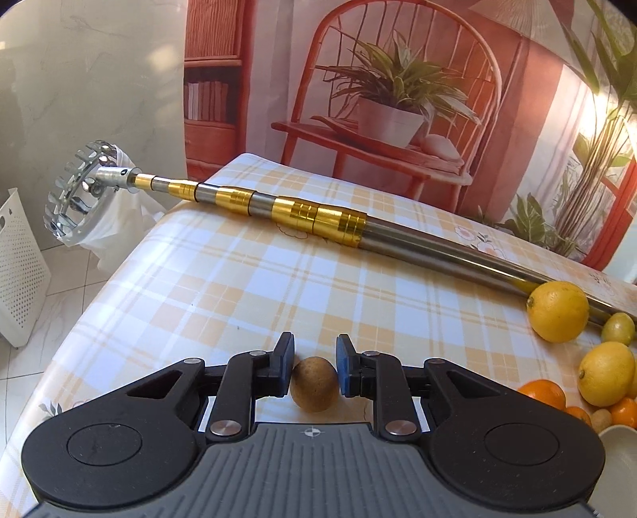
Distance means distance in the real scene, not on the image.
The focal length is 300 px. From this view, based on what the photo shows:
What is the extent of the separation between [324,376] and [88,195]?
1.136 ft

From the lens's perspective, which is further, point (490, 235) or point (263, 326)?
point (490, 235)

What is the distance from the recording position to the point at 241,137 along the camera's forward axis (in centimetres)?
66.4

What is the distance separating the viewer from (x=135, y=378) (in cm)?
14.0

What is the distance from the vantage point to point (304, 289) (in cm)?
21.2

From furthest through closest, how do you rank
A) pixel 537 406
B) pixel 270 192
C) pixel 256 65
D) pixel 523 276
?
pixel 256 65
pixel 270 192
pixel 523 276
pixel 537 406

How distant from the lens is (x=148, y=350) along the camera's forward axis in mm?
155

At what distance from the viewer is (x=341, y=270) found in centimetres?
23.2

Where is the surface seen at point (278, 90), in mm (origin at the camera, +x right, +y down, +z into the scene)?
(-77, -398, 572)

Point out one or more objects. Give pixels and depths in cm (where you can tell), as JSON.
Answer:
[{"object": "checked yellow tablecloth", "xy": [247, 295], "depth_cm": 20.0}, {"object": "white perforated bin", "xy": [20, 262]}, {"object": "small brown kiwi", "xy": [314, 383], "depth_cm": 12.9}, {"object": "long telescopic pole", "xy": [318, 217], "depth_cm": 24.5}]

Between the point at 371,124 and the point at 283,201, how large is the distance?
1.425ft

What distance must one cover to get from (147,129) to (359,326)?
1.001m

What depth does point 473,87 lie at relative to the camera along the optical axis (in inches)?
17.64

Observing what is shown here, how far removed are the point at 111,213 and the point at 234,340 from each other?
0.271 metres

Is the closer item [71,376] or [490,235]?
[71,376]

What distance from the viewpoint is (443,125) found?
52.4 centimetres

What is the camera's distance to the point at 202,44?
1.718 ft

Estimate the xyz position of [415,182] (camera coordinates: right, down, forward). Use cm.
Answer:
(23.0, -19.6, 62.3)
